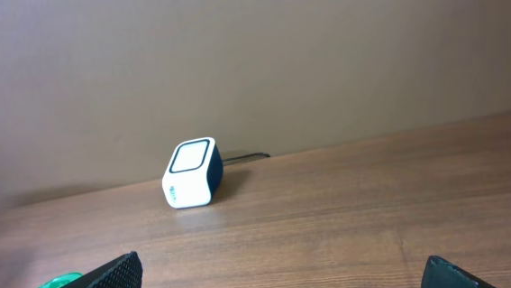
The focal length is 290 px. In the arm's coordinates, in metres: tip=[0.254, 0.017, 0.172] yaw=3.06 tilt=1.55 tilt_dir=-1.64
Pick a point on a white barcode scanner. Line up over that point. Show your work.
White barcode scanner: at (193, 174)
Going straight down, the gripper lands: below the picture
Gap right in the picture ≈ -0.194 m
Gap up in the picture ≈ 0.377 m
Picture right, in the arm's axes = (cos(yaw), sin(yaw)) = (cos(3.06), sin(3.06)) = (-0.997, 0.082)
Picture up, in the arm's axes = (-sin(yaw), cos(yaw)) = (-0.082, -0.997)
Move = gap right × picture right + gap up × picture up = -0.194 × (-0.997, 0.082) + 0.377 × (-0.082, -0.997) = (0.163, -0.392) m
Goal = tip + move = (0.254, 0.017) + (0.163, -0.392) = (0.417, -0.375) m
Distance to move = √(0.163² + (-0.392)²) = 0.425 m
Lined up to begin with (within 0.02 m)? 0.425 ≥ 0.02, so no
